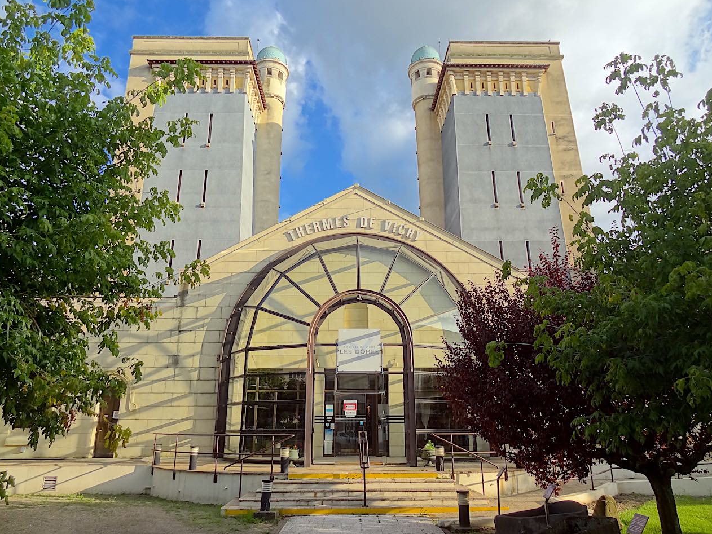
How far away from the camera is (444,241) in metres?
19.0

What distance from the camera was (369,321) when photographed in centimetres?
1809

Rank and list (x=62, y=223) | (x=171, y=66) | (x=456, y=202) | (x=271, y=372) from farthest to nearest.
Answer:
(x=456, y=202) → (x=271, y=372) → (x=171, y=66) → (x=62, y=223)

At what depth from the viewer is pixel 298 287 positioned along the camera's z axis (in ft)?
56.8

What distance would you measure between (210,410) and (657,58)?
15780 millimetres

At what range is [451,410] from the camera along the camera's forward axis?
636 inches

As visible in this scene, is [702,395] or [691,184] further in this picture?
[691,184]

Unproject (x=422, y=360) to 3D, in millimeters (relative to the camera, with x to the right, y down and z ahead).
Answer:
(2186, 3088, 16694)

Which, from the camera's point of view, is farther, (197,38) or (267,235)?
(197,38)

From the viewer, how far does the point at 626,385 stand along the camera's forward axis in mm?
5602

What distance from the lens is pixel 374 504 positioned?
450 inches

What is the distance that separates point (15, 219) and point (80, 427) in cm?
1379

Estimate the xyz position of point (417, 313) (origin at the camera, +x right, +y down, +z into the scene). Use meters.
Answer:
(2.10, 1.57, 17.18)

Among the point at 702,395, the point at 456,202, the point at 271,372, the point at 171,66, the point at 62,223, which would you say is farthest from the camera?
the point at 456,202

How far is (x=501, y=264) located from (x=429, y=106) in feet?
66.7

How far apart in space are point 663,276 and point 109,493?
588 inches

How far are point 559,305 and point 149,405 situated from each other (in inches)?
595

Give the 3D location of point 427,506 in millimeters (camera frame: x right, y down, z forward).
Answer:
(1604, 5387, 11367)

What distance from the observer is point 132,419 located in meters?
17.2

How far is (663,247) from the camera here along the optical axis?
5.85 metres

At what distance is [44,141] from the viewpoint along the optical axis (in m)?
6.15

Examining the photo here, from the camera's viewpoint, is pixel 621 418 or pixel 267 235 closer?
pixel 621 418

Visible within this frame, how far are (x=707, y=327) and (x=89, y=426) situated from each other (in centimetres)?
1822
